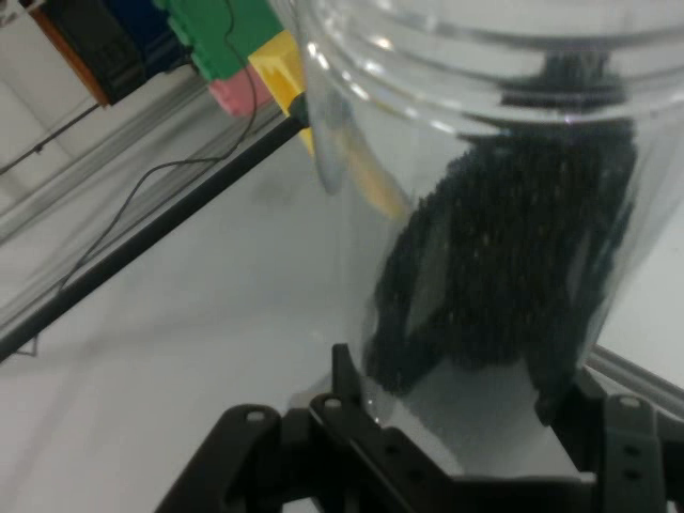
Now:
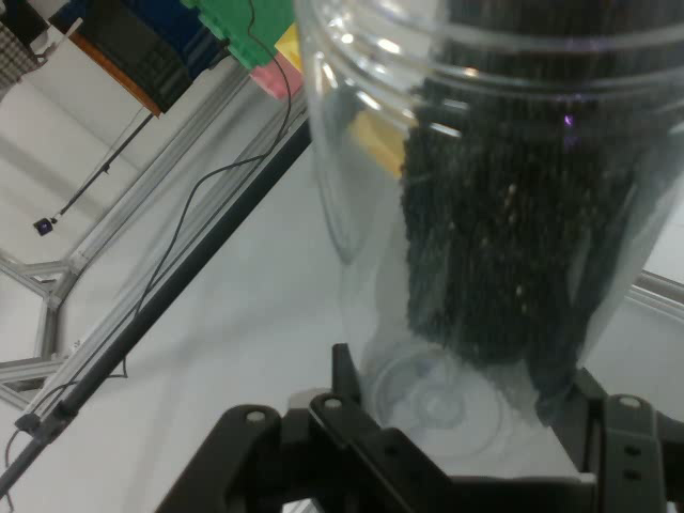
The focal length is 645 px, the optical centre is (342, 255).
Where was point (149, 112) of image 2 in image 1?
[95, 102]
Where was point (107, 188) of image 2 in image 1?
[33, 171]
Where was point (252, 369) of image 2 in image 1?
[160, 374]
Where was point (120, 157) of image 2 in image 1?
[55, 141]
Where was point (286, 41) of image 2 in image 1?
[261, 54]
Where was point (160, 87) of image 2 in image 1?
[113, 79]
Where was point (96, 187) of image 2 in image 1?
[23, 167]
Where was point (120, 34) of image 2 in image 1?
[82, 19]
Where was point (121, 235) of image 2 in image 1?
[41, 220]
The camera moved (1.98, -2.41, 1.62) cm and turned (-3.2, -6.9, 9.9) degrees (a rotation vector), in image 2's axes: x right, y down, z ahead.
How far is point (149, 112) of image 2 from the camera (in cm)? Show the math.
Match in image 1: (95, 102)
Lens distortion: small
With the camera's turn undone = (95, 102) rotated by (3.2, 6.9, -9.9) degrees = (153, 108)
Parallax in x = 153 - 149 = 4 px, too small to triangulate
Estimated depth ≈ 308.0 cm
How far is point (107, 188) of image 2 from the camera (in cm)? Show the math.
Match in image 1: (33, 171)
Lens distortion: small
With the camera's turn undone = (33, 171) rotated by (3.2, 6.9, -9.9) degrees = (110, 185)
Parallax in x = 110 - 107 = 3 px, too small to triangulate
Estimated depth ≈ 310.1 cm
